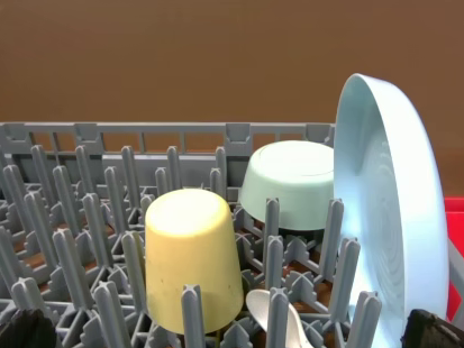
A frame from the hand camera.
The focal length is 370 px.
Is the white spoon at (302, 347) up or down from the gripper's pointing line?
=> down
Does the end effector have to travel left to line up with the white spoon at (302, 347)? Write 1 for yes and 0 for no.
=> 0
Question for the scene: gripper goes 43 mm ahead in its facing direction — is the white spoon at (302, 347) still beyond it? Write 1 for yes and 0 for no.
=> 1
